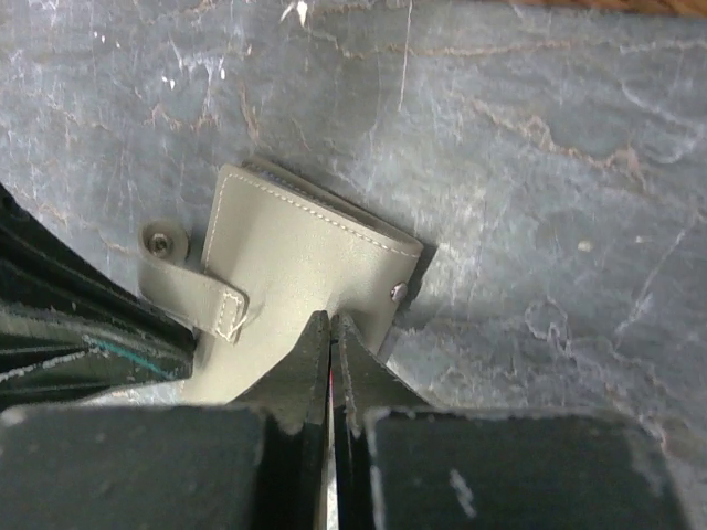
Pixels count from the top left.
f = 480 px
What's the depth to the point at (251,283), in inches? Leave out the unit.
6.6

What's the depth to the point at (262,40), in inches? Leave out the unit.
7.0

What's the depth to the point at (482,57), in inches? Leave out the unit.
5.3

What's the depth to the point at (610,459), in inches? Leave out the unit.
1.3

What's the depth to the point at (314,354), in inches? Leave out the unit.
4.1

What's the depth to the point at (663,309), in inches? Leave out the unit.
4.6

